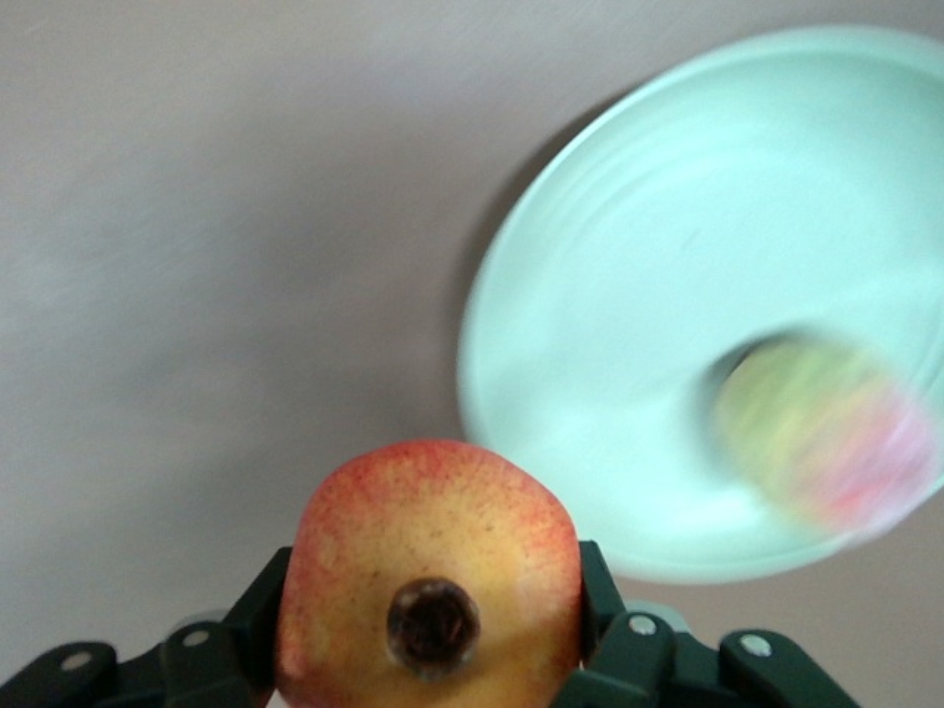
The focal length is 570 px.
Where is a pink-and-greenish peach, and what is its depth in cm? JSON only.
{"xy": [826, 435], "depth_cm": 20.0}
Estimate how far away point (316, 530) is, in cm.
12.9
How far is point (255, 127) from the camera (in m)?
0.203
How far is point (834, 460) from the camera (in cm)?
19.8
